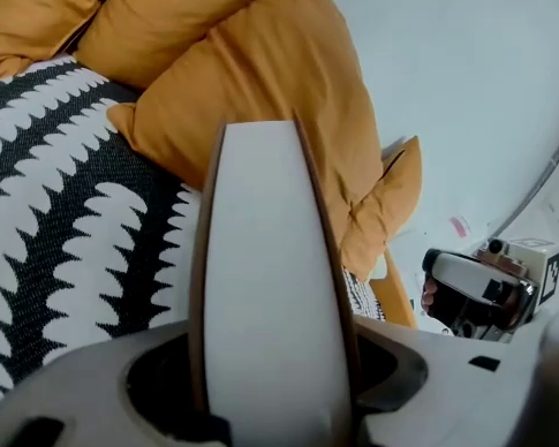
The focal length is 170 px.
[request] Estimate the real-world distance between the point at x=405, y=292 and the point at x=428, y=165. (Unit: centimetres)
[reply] About 59.9 centimetres.
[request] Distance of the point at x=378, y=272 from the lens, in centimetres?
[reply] The depth is 73.3 centimetres.
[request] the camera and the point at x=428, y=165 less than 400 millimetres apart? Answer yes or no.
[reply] No
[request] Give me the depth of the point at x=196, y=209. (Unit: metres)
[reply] It's about 0.178 metres away.
